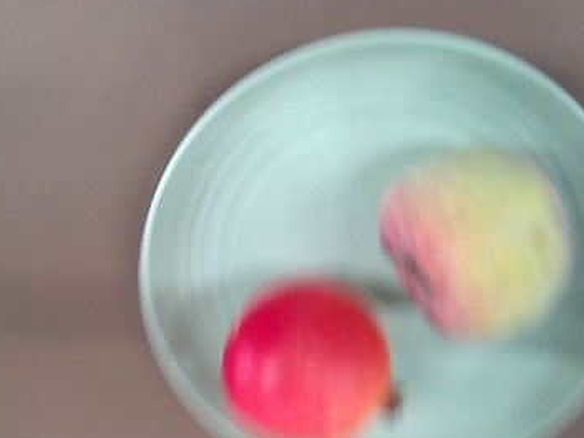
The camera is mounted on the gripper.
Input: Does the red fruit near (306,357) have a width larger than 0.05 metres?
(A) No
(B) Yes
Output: (B)
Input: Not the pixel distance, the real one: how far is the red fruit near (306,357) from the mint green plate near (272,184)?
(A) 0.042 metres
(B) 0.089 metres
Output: (B)
